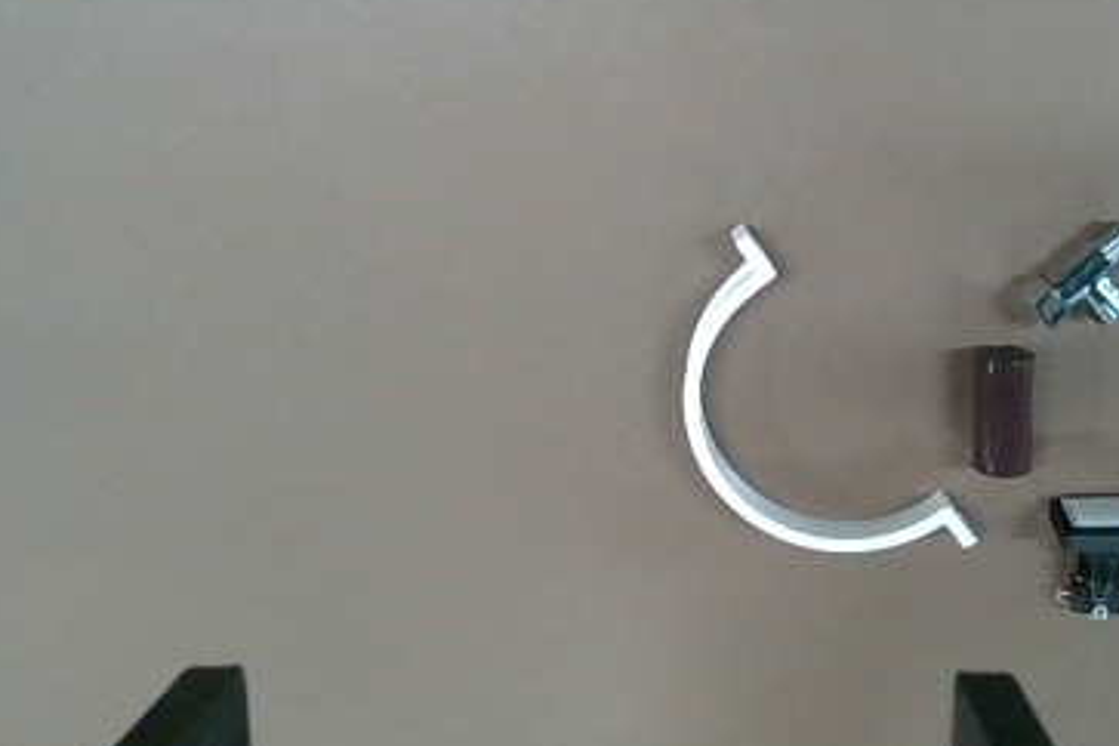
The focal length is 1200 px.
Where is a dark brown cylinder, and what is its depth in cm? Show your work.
Location: (1006, 368)
Edges: (1004, 346), (1004, 476)
Apparent span = 476 - 346 = 130 px
True span ~ 6.5 cm
Distance from the camera = focal length * true span / apparent span = 1200 * 6.5 / 130 = 60.0 cm
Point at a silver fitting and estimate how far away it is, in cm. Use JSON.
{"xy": [1080, 282], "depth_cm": 57.5}
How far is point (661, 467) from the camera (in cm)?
62.9
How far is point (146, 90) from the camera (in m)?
0.60
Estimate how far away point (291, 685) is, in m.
0.67
